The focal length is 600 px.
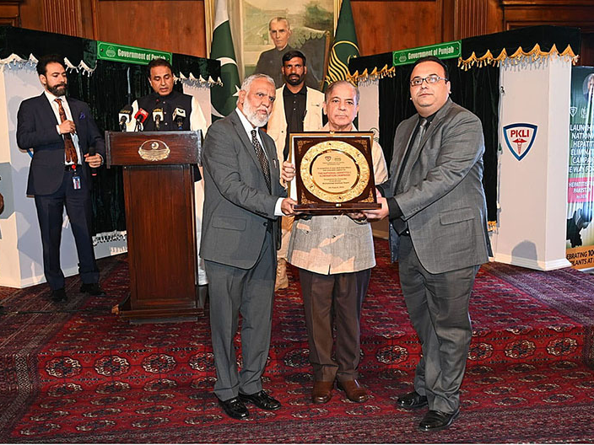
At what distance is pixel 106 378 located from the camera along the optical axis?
361 centimetres

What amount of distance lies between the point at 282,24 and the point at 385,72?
69.8 inches

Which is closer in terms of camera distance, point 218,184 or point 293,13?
point 218,184

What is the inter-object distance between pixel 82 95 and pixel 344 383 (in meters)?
4.26

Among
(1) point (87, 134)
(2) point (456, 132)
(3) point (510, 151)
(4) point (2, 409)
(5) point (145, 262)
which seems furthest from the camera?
(3) point (510, 151)

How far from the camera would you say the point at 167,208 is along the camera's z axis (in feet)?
13.0

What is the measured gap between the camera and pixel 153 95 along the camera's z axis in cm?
451

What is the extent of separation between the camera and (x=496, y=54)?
5522 millimetres

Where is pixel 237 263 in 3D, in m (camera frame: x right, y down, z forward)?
(-0.28, 0.19, 2.86)

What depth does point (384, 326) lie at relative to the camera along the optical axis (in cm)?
402

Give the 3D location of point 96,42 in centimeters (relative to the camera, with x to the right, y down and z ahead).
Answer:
(-193, -173, 582)

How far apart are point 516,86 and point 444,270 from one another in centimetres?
355

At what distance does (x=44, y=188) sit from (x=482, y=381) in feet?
11.3

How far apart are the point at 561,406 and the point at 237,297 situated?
1.83 m

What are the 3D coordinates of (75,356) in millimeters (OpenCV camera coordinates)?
(-1320, 798, 3611)

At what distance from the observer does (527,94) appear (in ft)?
18.1

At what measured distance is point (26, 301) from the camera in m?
4.80

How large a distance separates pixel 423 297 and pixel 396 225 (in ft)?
1.30

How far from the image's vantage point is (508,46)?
17.8 ft

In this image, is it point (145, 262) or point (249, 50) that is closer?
point (145, 262)

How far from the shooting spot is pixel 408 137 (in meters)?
2.95

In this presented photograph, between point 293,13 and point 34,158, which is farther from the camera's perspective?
point 293,13

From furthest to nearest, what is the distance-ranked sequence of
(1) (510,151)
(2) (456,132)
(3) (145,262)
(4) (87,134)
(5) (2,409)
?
(1) (510,151), (4) (87,134), (3) (145,262), (5) (2,409), (2) (456,132)
